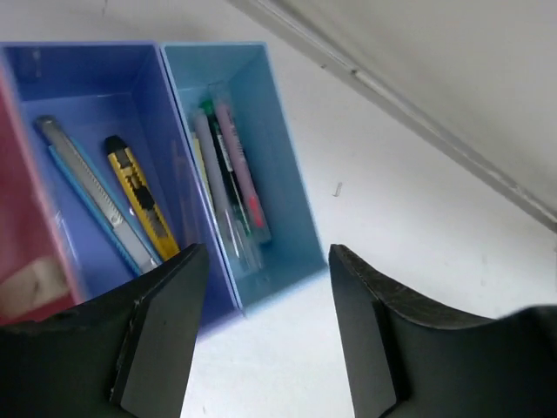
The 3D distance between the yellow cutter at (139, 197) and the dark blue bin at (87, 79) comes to 0.079 metres.
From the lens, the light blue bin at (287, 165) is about 0.245 metres away.
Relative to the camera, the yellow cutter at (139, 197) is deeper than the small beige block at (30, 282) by 0.068 metres.
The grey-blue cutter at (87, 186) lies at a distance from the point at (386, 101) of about 0.339 metres.
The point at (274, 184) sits 0.262 metres from the camera.
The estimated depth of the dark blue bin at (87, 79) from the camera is 0.207 metres.
